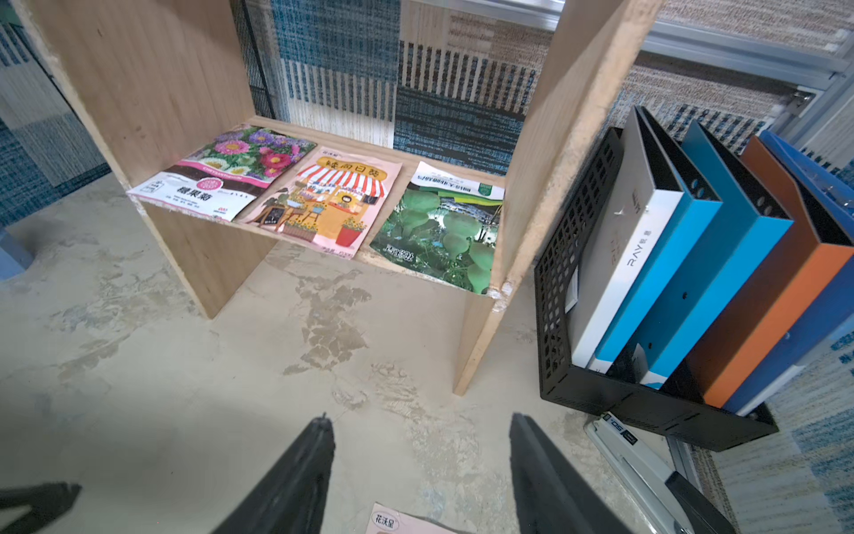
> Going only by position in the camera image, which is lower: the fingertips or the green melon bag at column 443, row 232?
The fingertips.
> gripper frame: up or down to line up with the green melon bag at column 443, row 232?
Down.
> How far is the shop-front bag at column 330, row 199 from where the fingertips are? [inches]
10.9 inches.
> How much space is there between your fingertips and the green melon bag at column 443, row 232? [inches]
9.3 inches.
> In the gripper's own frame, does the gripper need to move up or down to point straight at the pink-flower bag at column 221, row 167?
Up.
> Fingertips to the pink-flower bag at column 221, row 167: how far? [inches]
14.6 inches.
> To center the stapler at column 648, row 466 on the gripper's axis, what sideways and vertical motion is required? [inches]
10.7 inches right, then 10.9 inches down.
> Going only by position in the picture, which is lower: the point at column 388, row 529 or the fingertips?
The point at column 388, row 529.
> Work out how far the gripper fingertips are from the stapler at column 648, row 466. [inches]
16.5 inches.
